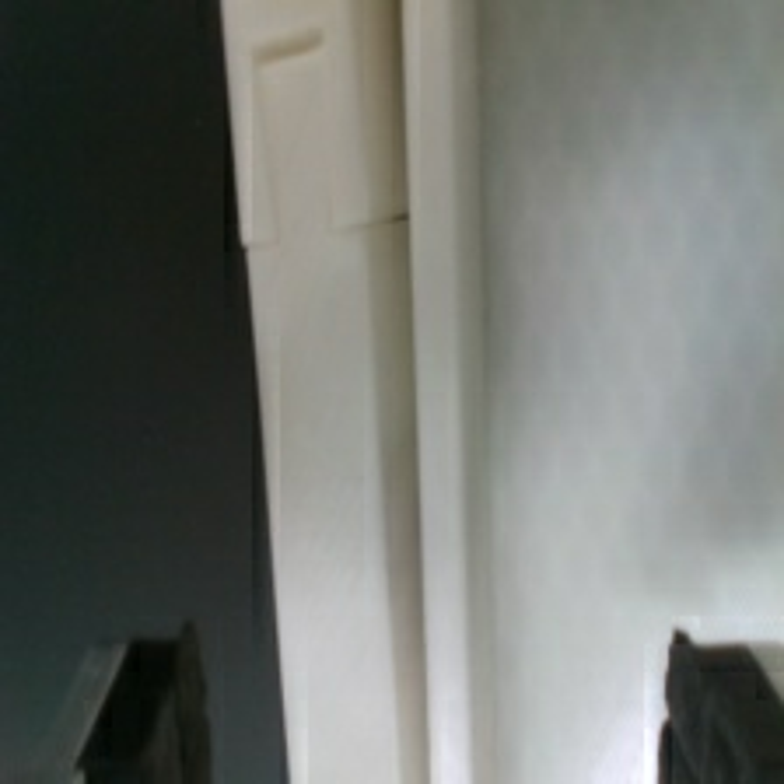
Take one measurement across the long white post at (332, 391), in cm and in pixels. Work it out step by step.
Real size ≈ 2.4 cm
Edge pixels: (260, 394), (411, 388)
Size in pixels = √((411 − 260)² + (394 − 388)²) = 151 px
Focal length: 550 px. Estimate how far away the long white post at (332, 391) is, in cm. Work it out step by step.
Depth = focal length × real size / size in pixels = 550 × 2.4 / 151 = 8.7 cm
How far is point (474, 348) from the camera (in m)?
0.10
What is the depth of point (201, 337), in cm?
12.6
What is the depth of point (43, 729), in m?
0.15
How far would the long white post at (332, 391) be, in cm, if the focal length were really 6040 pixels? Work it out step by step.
Depth = focal length × real size / size in pixels = 6040 × 2.4 / 151 = 96.0 cm
